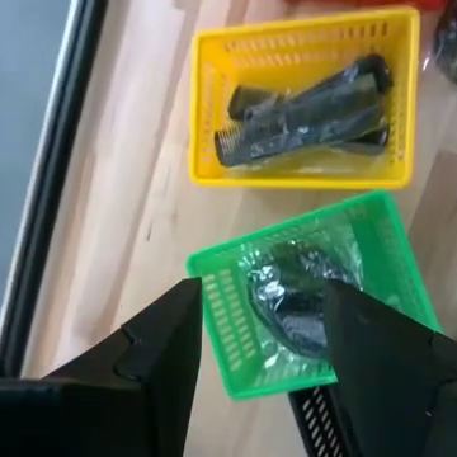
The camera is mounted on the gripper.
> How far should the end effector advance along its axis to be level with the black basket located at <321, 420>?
About 0.147 meters along the axis.
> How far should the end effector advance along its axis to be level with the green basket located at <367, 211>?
About 0.180 meters along the axis.
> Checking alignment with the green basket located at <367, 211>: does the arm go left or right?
Looks like right.
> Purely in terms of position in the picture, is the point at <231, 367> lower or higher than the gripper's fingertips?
In the picture, the point at <231, 367> appears lower than the gripper's fingertips.
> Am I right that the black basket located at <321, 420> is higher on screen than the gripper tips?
No.
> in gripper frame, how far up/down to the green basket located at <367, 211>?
You'd move 0.029 meters down.
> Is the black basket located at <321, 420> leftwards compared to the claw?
no
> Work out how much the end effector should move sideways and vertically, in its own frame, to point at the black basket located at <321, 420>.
Move the gripper 0.063 meters right and 0.184 meters down.
